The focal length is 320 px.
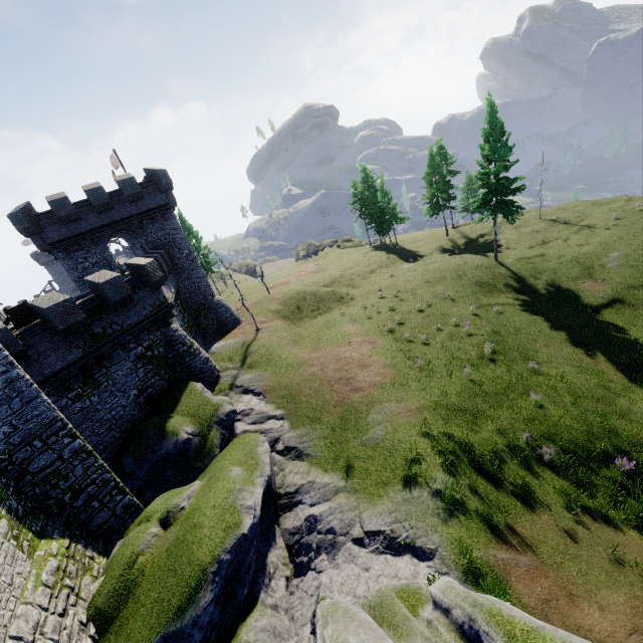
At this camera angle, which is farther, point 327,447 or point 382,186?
point 382,186

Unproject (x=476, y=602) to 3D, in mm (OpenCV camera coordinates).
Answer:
(2131, 3855, 4414)

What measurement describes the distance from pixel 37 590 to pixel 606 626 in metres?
16.3

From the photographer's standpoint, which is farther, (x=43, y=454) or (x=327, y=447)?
(x=327, y=447)

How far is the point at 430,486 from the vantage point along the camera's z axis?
39.4ft

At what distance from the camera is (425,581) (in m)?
9.43

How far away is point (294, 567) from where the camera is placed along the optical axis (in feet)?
43.5

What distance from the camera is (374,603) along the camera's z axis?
6273mm

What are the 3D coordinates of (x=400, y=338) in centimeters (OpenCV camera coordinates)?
(605, 127, 2466)

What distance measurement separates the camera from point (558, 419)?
54.8 feet

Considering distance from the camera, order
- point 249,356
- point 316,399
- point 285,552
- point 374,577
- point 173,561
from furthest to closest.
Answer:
point 249,356 → point 316,399 → point 285,552 → point 173,561 → point 374,577

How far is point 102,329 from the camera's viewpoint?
19.0 metres

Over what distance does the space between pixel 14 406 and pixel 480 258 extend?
38.6m

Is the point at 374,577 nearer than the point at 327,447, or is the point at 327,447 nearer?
the point at 374,577

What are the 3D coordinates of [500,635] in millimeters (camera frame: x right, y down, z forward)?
(2132, 3733, 3822)

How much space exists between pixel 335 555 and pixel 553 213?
5205cm

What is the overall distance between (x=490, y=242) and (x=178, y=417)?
42557 mm

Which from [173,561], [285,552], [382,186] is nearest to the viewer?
[173,561]

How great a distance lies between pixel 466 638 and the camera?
4449mm

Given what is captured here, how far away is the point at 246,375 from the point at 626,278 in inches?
1263

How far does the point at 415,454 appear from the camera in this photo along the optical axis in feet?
44.6

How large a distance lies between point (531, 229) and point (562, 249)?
929cm

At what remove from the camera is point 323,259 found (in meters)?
62.3
